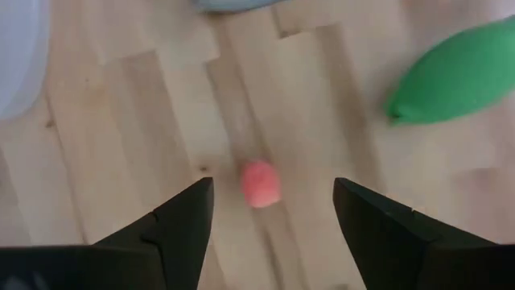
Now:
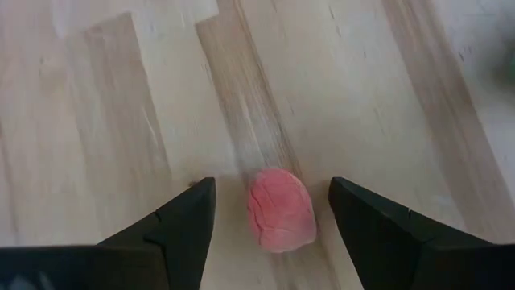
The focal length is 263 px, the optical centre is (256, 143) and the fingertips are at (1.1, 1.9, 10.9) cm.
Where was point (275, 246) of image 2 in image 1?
[257, 203]
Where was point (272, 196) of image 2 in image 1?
[255, 176]
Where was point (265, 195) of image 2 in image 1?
[251, 176]
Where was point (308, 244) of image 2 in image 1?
[275, 202]
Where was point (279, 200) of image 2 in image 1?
[259, 179]
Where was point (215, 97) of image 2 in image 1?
[217, 112]
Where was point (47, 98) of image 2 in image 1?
[93, 108]
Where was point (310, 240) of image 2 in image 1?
[276, 200]
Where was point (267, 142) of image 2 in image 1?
[250, 140]
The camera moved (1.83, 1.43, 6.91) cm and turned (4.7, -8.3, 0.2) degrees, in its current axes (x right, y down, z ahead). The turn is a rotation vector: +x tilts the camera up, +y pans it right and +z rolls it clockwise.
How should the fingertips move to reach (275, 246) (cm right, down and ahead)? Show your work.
Same point in image 1: (257, 203)
Lens distortion: small
Without the rotation = (257, 203) rotated by (-4.7, 8.3, -0.2) degrees = (296, 227)
Parallax in x = 296 - 275 = 21 px
Pixels from centre = 296 - 256 = 40 px
Depth = (focal length * move right - pixels from centre * move ahead) / parallax = (263 * 1.83 - 40 * 6.91) / 21 = (481.29 - 276.4) / 21 = 204.89 / 21 = 9.8 cm
Right of the camera = (x - centre x) * depth / focal length = (275 - 256) * 9.8 / 263 = 0.7 cm
Down from the camera = (y - centre y) * depth / focal length = (246 - 143) * 9.8 / 263 = 3.8 cm
From the fingertips = (right, down, depth) - fingertips = (0.7, 3.8, 9.8) - (1.1, 1.9, 10.9) = (-0.4, 1.9, -1.1) cm
Would closing now pinch that exact spot? maybe
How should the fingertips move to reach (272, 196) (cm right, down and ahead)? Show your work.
Same point in image 1: (255, 176)
Lens distortion: small
Without the rotation = (255, 176) rotated by (-4.7, 8.3, -0.2) degrees = (294, 199)
Parallax in x = 294 - 272 = 22 px
Pixels from centre = 294 - 256 = 38 px
Depth = (focal length * move right - pixels from centre * move ahead) / parallax = (263 * 1.83 - 38 * 6.91) / 22 = (481.29 - 262.58) / 22 = 218.71 / 22 = 9.9 cm
Right of the camera = (x - centre x) * depth / focal length = (272 - 256) * 9.9 / 263 = 0.6 cm
Down from the camera = (y - centre y) * depth / focal length = (196 - 143) * 9.9 / 263 = 2.0 cm
From the fingertips = (right, down, depth) - fingertips = (0.6, 2.0, 9.9) - (1.1, 1.9, 10.9) = (-0.5, 0.1, -1.0) cm
Would closing now pinch that exact spot? yes
